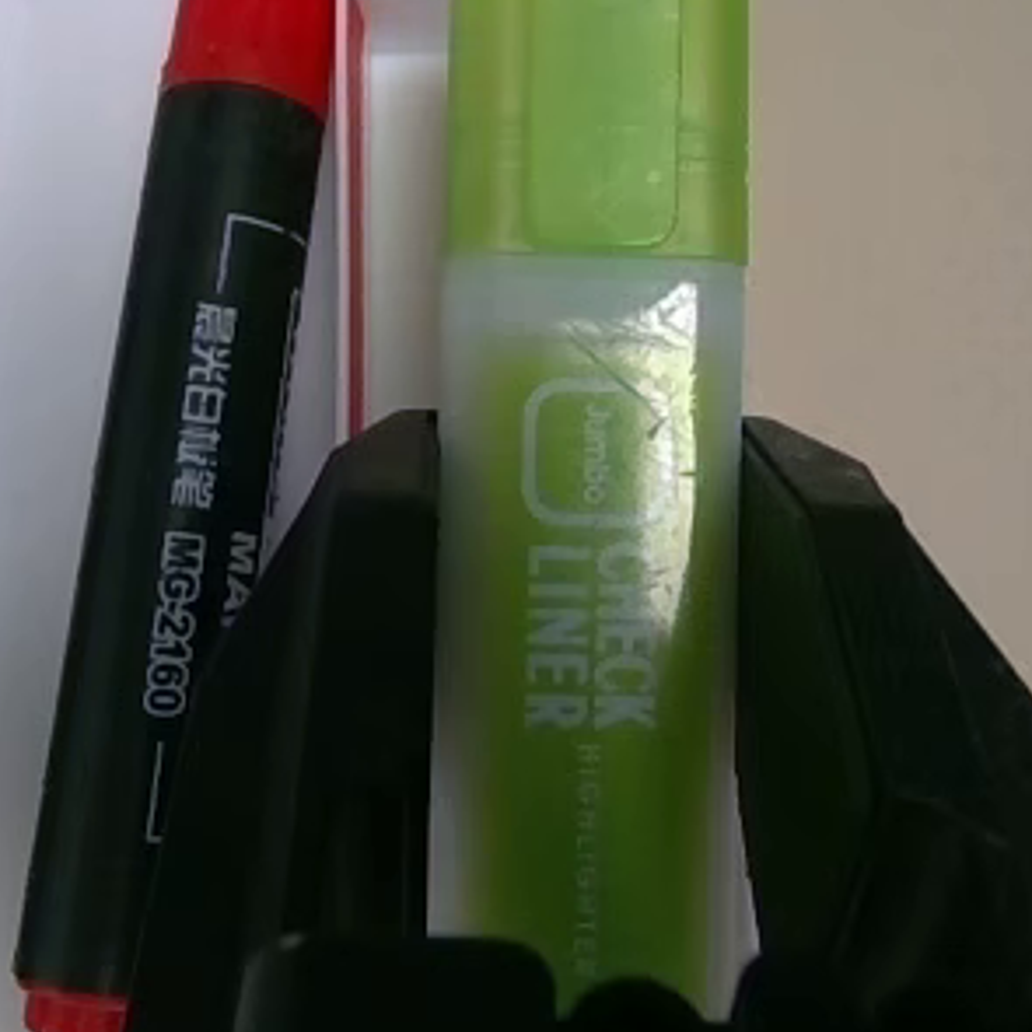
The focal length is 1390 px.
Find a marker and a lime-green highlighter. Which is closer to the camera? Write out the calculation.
Marker: at (187, 582), depth ≈ 13.2 cm
Lime-green highlighter: at (589, 372), depth ≈ 10.8 cm
Compare the depths: 10.8 < 13.2
Answer: lime-green highlighter
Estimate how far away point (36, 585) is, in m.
0.142
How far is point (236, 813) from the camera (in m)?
0.079
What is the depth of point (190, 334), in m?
0.137
